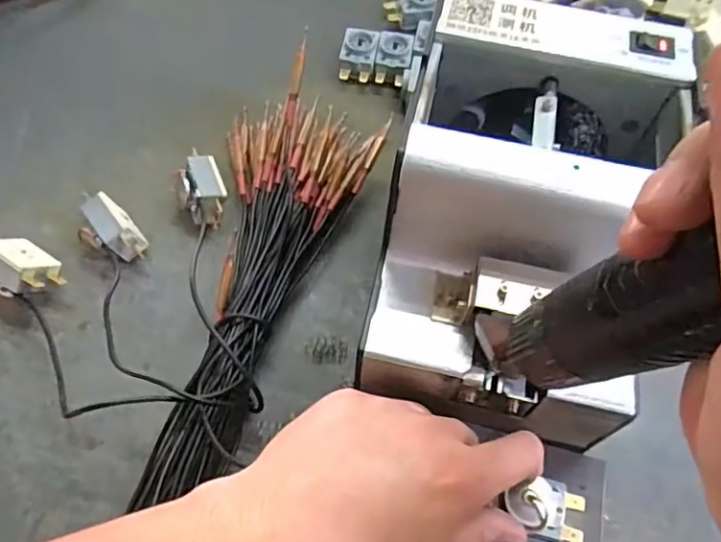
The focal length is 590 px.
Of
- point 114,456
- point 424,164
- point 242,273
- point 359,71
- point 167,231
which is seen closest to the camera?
point 424,164

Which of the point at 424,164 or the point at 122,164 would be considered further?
the point at 122,164

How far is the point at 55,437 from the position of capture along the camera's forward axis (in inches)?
12.57

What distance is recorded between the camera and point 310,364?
34.8 cm

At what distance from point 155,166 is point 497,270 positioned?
26.5 cm

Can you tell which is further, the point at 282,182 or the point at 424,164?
the point at 282,182

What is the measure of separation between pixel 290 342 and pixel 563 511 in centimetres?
17.2

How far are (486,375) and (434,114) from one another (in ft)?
0.461

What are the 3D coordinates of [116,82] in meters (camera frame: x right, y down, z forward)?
(-0.185, -0.143, 0.447)

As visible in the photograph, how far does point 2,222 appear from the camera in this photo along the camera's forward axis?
37.3cm

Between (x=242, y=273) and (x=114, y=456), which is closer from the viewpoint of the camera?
(x=114, y=456)

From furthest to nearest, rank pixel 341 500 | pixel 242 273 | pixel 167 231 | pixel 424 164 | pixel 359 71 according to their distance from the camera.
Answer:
pixel 359 71
pixel 167 231
pixel 242 273
pixel 424 164
pixel 341 500

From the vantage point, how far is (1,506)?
301mm

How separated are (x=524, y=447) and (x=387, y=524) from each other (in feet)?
0.239

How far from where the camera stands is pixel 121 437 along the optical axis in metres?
0.320

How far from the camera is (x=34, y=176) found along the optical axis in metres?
0.403

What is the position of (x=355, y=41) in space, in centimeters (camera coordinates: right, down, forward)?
(-0.4, -17.7, 45.6)

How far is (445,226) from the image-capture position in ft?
0.901

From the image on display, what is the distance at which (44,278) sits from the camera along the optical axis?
34.5 cm

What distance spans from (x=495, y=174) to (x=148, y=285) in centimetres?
23.1

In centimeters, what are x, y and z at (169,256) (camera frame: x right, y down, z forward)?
(-12.3, -0.9, 38.0)

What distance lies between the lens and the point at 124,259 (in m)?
0.367

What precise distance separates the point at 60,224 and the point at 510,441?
30.6cm
